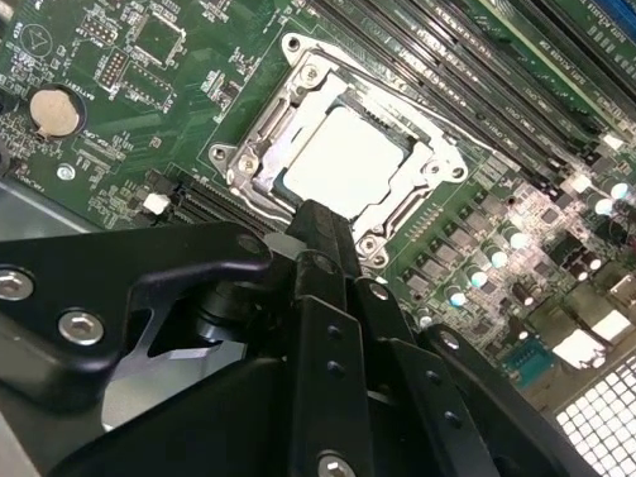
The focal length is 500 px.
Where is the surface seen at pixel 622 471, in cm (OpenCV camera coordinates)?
(13.4, 10.3, 22.4)

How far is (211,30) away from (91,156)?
3.05 inches

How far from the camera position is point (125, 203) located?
0.760ft

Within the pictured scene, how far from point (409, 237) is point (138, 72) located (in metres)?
0.146

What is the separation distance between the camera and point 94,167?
22.3cm

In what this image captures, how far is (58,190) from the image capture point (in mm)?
226

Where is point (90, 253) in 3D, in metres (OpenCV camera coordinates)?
(-0.039, 0.003, 0.083)

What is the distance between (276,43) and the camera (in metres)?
0.207

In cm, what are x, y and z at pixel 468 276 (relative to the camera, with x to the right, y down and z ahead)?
(7.7, 2.0, 26.0)

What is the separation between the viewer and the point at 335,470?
0.063 metres

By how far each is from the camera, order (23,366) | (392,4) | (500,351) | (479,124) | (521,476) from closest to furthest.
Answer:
(23,366)
(521,476)
(392,4)
(479,124)
(500,351)

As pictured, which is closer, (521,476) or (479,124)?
(521,476)

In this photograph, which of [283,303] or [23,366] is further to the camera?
[283,303]

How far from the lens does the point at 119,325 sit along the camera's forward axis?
0.072m

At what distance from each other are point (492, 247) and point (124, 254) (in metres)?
0.209

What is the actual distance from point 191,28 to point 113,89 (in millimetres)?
42

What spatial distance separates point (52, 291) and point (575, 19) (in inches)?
8.88

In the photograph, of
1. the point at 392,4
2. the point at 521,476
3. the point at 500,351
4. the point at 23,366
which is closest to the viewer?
the point at 23,366

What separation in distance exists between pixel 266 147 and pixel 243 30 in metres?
0.048

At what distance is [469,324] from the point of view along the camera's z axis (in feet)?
0.919

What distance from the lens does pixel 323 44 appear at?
20.8cm

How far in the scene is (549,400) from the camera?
0.888 feet

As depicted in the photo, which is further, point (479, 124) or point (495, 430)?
point (479, 124)
